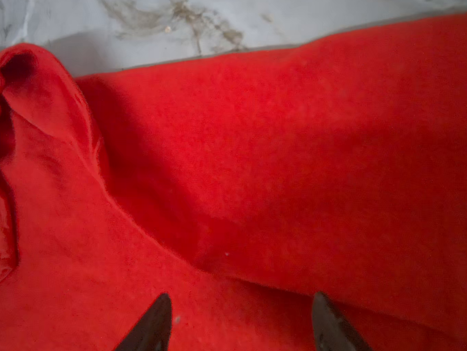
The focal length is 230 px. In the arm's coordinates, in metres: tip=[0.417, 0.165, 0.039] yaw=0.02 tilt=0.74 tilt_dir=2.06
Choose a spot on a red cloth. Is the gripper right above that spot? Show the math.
Red cloth: pixel (332, 165)
Spot straight below the gripper: (252, 291)
Gap right in the image ≈ 0.039 m
Gap up in the image ≈ 0.054 m
Image right, in the arm's axes = (cos(yaw), sin(yaw)) = (cos(0.02), sin(0.02)) = (1.000, 0.020)
Image up, in the arm's axes = (-sin(yaw), cos(yaw)) = (-0.020, 1.000)
Move = gap right × image right + gap up × image up = 0.039 × (1.000, 0.020) + 0.054 × (-0.020, 1.000) = (0.038, 0.055) m
Target = tip + move = (0.417, 0.165) + (0.038, 0.055) = (0.455, 0.220) m
Length of the move = √(0.038² + 0.055²) = 0.067 m
Lined up (within 0.02 m)? 0.067 ≥ 0.02, so no
